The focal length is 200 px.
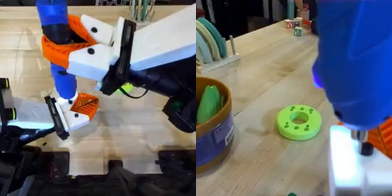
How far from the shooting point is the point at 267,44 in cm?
74.7

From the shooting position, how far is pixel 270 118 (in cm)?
41.9

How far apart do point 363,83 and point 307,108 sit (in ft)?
1.037

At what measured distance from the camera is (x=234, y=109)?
17.37 inches

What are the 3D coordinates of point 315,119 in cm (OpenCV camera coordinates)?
(4.4, 4.4, 38.9)

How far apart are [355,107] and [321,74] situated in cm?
2.8

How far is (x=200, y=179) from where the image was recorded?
0.309 metres

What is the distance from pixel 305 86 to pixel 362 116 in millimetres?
410

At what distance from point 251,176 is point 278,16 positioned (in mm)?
2808

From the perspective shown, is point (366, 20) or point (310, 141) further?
point (310, 141)

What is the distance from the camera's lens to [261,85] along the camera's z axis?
522 mm

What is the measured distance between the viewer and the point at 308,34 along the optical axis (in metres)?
0.860

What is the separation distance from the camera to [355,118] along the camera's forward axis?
4.62 inches

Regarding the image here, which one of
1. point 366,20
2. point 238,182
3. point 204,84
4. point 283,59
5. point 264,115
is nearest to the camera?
point 366,20

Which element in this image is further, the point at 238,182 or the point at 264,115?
the point at 264,115

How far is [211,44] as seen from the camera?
1.789 feet

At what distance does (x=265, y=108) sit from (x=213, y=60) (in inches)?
9.47

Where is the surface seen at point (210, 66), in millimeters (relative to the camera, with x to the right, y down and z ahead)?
(-222, -86, 572)

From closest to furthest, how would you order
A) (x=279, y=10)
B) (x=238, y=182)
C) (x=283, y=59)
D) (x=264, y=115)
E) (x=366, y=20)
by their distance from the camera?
(x=366, y=20) → (x=238, y=182) → (x=264, y=115) → (x=283, y=59) → (x=279, y=10)

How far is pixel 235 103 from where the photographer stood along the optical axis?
0.459m

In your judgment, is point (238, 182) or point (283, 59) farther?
point (283, 59)

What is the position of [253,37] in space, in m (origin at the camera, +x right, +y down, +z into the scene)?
(-0.153, -0.232, 0.797)
